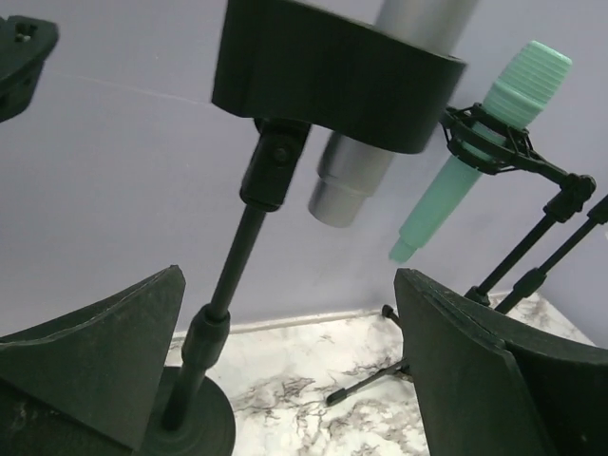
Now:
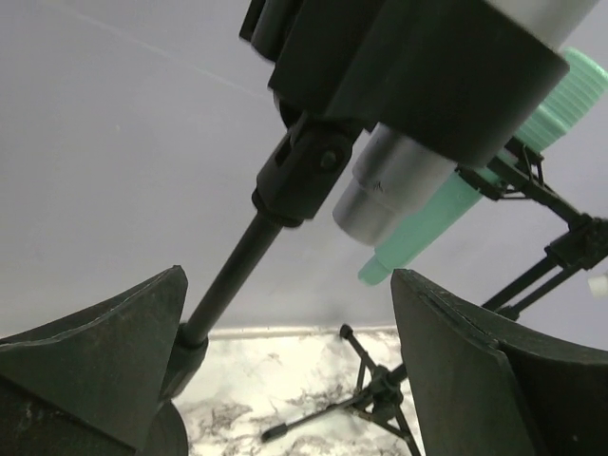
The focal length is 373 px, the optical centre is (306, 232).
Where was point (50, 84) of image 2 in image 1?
[143, 145]
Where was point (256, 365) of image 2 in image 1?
[312, 345]
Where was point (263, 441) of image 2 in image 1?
[328, 404]
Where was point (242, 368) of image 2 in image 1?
[301, 348]
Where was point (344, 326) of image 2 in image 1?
[385, 306]
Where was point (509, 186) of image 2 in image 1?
[501, 161]
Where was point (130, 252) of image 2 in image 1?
[202, 260]
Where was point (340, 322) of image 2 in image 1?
[381, 303]
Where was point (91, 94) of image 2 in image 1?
[169, 146]
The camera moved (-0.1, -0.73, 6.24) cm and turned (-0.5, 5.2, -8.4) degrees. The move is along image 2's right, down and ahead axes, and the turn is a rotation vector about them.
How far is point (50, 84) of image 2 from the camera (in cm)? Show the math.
Match in image 1: (143, 145)
Lens distortion: small
Without the rotation = (143, 145) rotated by (0.5, -5.2, 8.4) degrees = (116, 111)
Shift in x = 116 - 50 = 66 px
Pixels from centre = 116 - 306 = -190 px
Depth = (focal length * move right - pixels from centre * move ahead) / shift = (373 * (-0.1) - (-190) * 6.24) / 66 = (-37.3 - (-1185.6)) / 66 = 1148.3 / 66 = 17.4 cm
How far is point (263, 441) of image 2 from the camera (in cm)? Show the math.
Match in image 1: (328, 404)
Lens distortion: small
Without the rotation = (328, 404) rotated by (0.5, -5.2, 8.4) degrees = (269, 399)
Shift in y = 399 - 441 = -42 px
Pixels from centre = 399 - 232 = 167 px
Depth = (focal length * move down - pixels from centre * move ahead) / shift = (373 * (-0.73) - 167 * 6.24) / (-42) = (-272.29 - 1042.08) / (-42) = -1314.37 / (-42) = 31.3 cm
